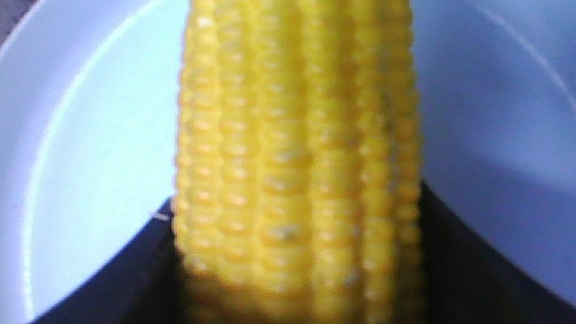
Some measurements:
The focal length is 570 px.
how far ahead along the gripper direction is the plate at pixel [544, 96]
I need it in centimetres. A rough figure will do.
3 centimetres

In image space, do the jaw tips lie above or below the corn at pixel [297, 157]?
below

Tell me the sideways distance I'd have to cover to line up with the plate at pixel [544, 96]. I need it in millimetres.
right: 59 millimetres

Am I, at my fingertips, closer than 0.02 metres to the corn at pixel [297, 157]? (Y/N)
N

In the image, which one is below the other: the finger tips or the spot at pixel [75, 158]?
the finger tips

